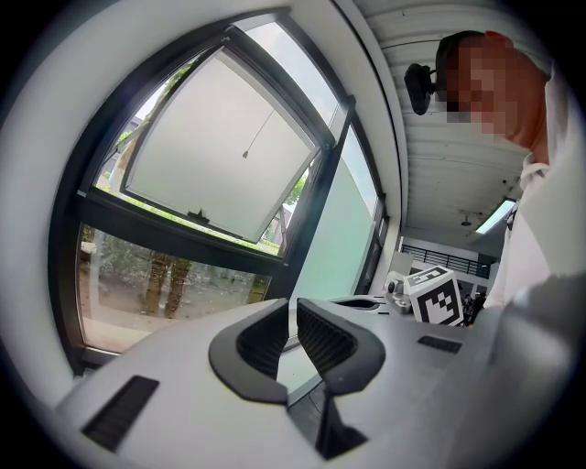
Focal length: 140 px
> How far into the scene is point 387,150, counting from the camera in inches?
50.9
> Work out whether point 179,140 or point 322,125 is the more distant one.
point 322,125
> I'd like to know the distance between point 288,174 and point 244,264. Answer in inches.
24.2
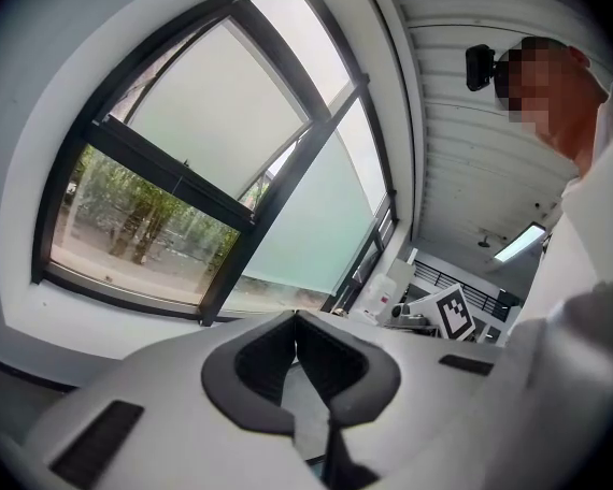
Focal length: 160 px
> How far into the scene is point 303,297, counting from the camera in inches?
70.0
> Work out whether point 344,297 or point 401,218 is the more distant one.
point 401,218
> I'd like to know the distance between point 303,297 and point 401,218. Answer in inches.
98.2
